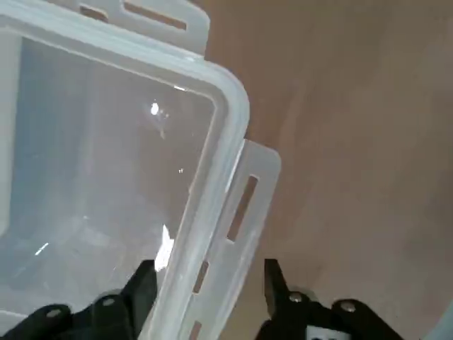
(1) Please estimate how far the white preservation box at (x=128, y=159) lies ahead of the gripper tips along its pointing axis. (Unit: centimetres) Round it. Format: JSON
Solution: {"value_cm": 11}
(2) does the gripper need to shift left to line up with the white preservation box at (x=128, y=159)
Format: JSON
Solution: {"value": true}
